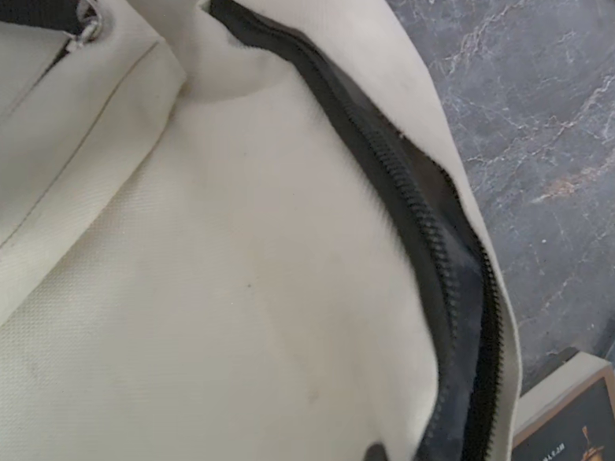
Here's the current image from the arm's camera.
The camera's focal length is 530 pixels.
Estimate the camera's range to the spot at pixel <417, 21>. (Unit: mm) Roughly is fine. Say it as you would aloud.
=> Two hundred twenty-nine millimetres
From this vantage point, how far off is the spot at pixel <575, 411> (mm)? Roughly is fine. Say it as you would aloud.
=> Two hundred sixty-seven millimetres
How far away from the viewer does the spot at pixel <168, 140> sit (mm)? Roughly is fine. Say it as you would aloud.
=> One hundred seventy-eight millimetres
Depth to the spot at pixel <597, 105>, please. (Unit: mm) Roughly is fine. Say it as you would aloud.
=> Two hundred seventy-six millimetres
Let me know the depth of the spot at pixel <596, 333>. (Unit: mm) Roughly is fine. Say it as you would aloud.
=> Two hundred ninety-two millimetres
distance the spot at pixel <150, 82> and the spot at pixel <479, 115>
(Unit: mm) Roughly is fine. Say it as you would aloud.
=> One hundred fifty-two millimetres
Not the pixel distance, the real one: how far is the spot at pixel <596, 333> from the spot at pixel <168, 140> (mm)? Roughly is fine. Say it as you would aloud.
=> Two hundred fifty-five millimetres
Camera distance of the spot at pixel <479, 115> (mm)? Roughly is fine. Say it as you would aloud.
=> Two hundred forty-seven millimetres
